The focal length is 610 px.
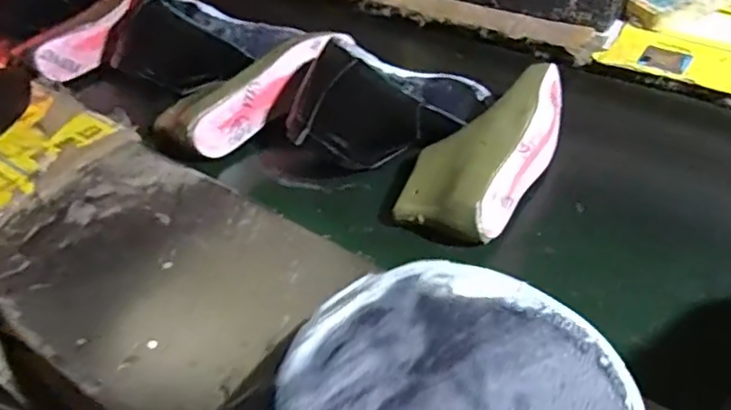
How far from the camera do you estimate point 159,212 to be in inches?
27.25

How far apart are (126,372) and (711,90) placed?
71.6cm

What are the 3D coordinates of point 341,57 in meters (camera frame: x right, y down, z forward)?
(-0.021, -0.162, 0.678)

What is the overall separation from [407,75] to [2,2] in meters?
0.760

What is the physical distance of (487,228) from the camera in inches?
23.58

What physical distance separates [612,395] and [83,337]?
0.439 meters

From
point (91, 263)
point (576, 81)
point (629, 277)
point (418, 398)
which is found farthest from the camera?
point (576, 81)

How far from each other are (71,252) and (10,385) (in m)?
0.161

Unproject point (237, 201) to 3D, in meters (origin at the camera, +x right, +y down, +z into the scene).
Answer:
(-0.130, -0.005, 0.689)

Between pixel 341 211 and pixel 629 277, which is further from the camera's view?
pixel 341 211

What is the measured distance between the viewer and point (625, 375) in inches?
15.65

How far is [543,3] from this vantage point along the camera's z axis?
0.872m

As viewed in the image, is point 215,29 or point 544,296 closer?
point 544,296

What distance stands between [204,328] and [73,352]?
10.1 cm

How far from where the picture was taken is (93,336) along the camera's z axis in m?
0.572

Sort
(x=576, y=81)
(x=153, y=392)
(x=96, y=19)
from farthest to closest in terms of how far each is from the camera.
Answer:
1. (x=96, y=19)
2. (x=576, y=81)
3. (x=153, y=392)

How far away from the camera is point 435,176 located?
0.646 m

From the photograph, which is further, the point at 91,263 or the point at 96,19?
the point at 96,19

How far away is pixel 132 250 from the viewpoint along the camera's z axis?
2.146 feet

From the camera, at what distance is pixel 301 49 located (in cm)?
80.0

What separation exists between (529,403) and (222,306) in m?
0.303

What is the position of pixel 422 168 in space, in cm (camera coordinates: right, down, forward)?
(6.6, -4.0, 66.7)

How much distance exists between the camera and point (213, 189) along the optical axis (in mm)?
712
